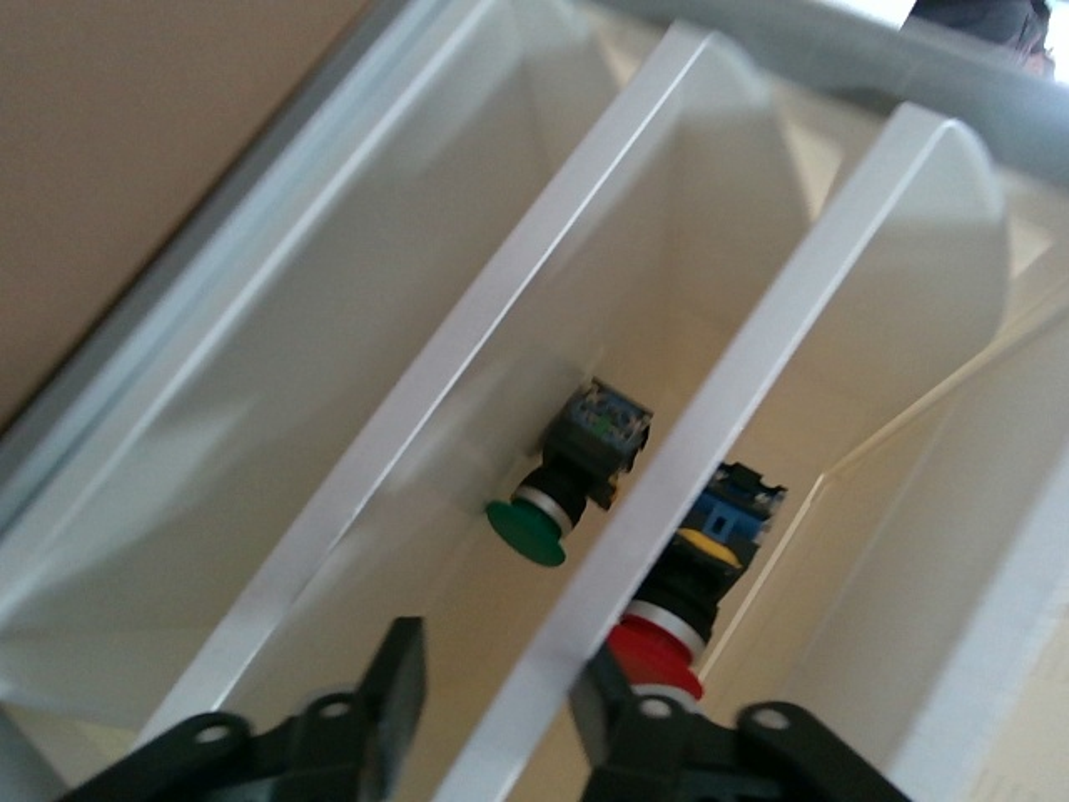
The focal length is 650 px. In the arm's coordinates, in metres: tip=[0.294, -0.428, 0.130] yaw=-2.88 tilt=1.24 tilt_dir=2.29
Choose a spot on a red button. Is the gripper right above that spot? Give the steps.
Red button: pixel (670, 642)
Where the gripper would land: (364, 545)
Error right in the picture ~ 0.035 m
Error up in the picture ~ -0.038 m
Picture right, in the arm's axes = (cos(yaw), sin(yaw)) = (cos(-2.88), sin(-2.88)) = (-0.966, -0.259)
Picture up, in the arm's axes = (-sin(yaw), cos(yaw)) = (0.259, -0.966)
Move = error right * picture right + error up * picture up = 0.035 * (-0.966, -0.259) + (-0.038) * (0.259, -0.966) = (-0.044, 0.028) m
Goal = tip + move = (0.294, -0.428) + (-0.044, 0.028) = (0.250, -0.400) m
Length of the move = sqrt((-0.044)**2 + 0.028**2) = 0.052 m
Lined up (within 0.02 m)? 0.052 >= 0.02, so no
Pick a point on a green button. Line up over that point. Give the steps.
Green button: pixel (558, 492)
Where the gripper would land: (364, 545)
Error right in the picture ~ 0.068 m
Error up in the picture ~ -0.086 m, ignoring height (the point only appears above the landing spot because of the viewpoint)
Picture right, in the arm's axes = (cos(yaw), sin(yaw)) = (cos(-2.88), sin(-2.88)) = (-0.966, -0.259)
Picture up, in the arm's axes = (-sin(yaw), cos(yaw)) = (0.259, -0.966)
Move = error right * picture right + error up * picture up = 0.068 * (-0.966, -0.259) + (-0.086) * (0.259, -0.966) = (-0.088, 0.065) m
Goal = tip + move = (0.294, -0.428) + (-0.088, 0.065) = (0.206, -0.363) m
Length of the move = sqrt((-0.088)**2 + 0.065**2) = 0.109 m
Already lined up (within 0.02 m)? 0.109 >= 0.02, so no
